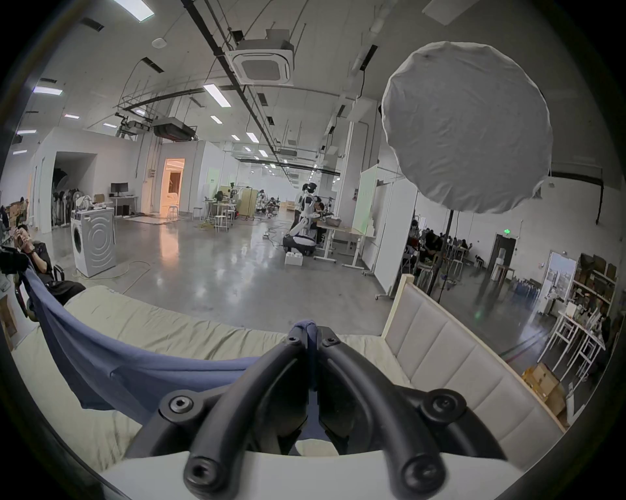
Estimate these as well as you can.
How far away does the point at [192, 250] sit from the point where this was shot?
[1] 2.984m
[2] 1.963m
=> [1]
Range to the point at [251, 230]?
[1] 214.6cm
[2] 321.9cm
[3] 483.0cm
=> [3]
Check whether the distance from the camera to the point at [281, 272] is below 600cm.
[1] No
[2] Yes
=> [2]
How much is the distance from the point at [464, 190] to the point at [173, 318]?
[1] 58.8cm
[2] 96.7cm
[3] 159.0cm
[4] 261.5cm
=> [3]
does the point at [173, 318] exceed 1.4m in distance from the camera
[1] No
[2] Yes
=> [1]
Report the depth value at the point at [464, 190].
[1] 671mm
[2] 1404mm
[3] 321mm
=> [1]
